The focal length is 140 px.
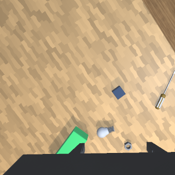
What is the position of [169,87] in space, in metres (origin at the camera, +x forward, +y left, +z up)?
(0.376, -0.225, -0.001)

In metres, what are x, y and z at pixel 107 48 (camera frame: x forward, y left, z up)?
(0.385, -0.055, 0.107)

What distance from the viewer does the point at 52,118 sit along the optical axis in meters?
0.42

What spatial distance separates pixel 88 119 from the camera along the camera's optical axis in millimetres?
407

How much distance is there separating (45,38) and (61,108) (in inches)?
7.69

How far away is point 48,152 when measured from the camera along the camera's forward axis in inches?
16.84

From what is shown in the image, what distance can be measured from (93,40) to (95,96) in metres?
0.15

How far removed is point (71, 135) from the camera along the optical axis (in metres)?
0.38

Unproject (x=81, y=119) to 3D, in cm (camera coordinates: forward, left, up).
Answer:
(40.9, 1.7, -9.2)

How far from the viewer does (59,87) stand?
16.07 inches

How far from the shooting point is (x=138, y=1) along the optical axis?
367 mm

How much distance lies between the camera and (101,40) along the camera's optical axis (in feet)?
1.26

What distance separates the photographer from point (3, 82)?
42.4 cm

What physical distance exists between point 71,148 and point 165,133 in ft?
0.87

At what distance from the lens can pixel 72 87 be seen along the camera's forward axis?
40.4cm
